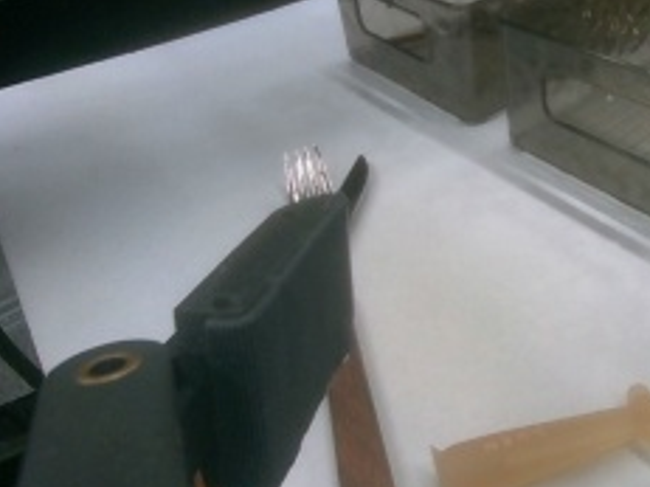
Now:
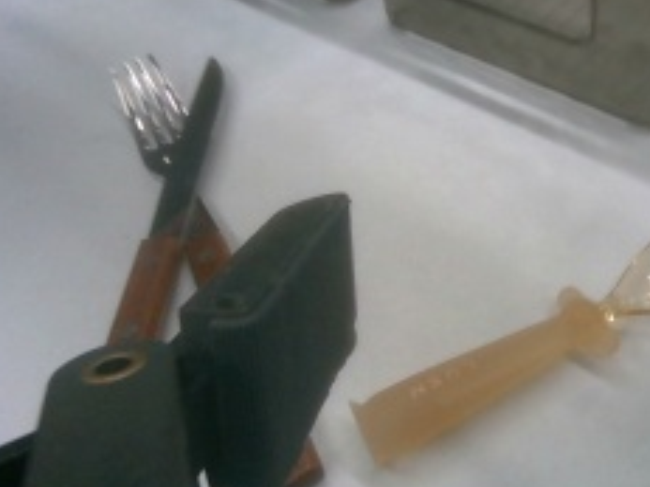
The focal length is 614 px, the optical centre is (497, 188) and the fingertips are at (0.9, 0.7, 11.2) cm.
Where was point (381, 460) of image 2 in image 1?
out of view
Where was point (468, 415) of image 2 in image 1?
[531, 481]
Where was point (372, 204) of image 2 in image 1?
[474, 289]
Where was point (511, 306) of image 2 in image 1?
[585, 393]
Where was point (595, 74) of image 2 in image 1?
out of view
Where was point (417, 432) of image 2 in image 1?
[484, 486]
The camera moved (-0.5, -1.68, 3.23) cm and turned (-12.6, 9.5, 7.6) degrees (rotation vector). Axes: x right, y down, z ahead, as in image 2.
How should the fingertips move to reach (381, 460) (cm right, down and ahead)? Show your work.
In image 1: out of view, so can't triangulate
Depth ≈ 16.6 cm
Right of the camera = (x − centre x) × depth / focal length = (381 − 497) × 16.6 / 614 = -3.1 cm
Down from the camera = (y − centre y) × depth / focal length = (460 − 188) × 16.6 / 614 = 7.4 cm
From the fingertips = (right, down, depth) − fingertips = (-3.1, 7.4, 16.6) − (0.9, 0.7, 11.2) = (-4.0, 6.7, 5.4) cm
Is that point where the fingertips would close? no
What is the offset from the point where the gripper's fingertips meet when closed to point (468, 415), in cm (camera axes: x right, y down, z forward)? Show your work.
In image 1: (531, 481)
Lens distortion: small
Without the rotation = (531, 481) rotated by (12.6, -9.5, -7.6) degrees = (457, 329)
Parallax in y = 329 − 415 = -86 px
Pixels from centre = 329 − 188 = 141 px
Depth = (focal length × move down − pixels from centre × move ahead) / parallax = (614 × (-1.68) − 141 × 3.23) / (-86) = (-1031.52 − 455.43) / (-86) = -1486.95 / (-86) = 17.3 cm
Right of the camera = (x − centre x) × depth / focal length = (468 − 497) × 17.3 / 614 = -0.8 cm
Down from the camera = (y − centre y) × depth / focal length = (415 − 188) × 17.3 / 614 = 6.4 cm
From the fingertips = (right, down, depth) − fingertips = (-0.8, 6.4, 17.3) − (0.9, 0.7, 11.2) = (-1.7, 5.7, 6.1) cm
Is that point where the fingertips would close? no
